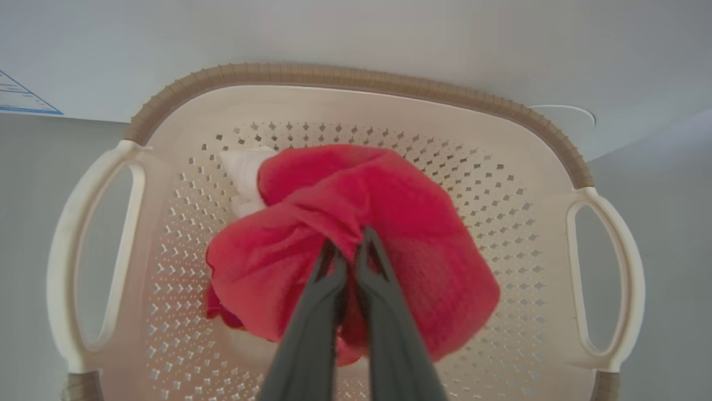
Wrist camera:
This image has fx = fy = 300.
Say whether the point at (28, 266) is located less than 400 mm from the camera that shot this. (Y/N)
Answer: Y
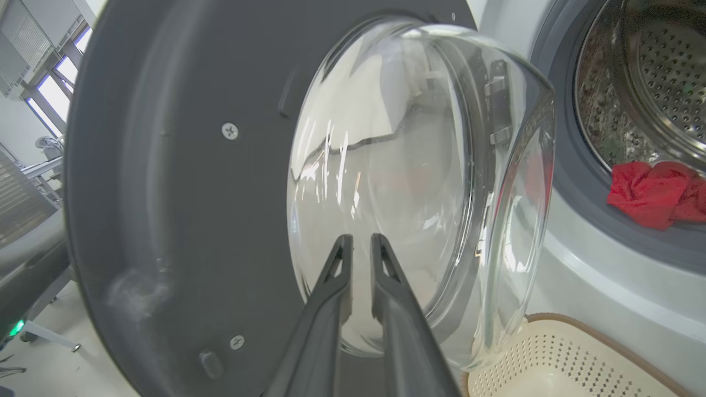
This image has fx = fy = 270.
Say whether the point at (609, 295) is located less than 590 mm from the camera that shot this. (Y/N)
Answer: Y
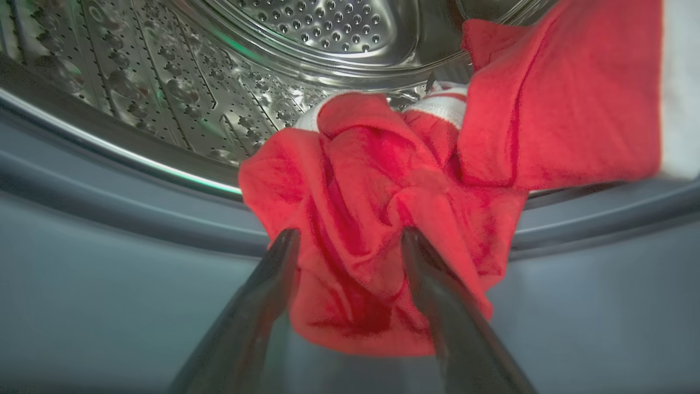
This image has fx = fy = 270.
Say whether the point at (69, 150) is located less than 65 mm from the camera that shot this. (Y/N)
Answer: N
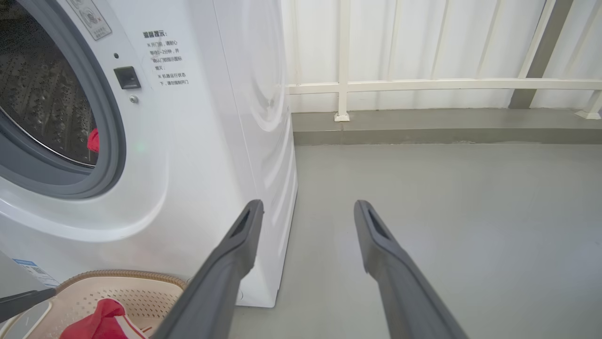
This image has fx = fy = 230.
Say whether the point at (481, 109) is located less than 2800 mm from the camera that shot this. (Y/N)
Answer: Y
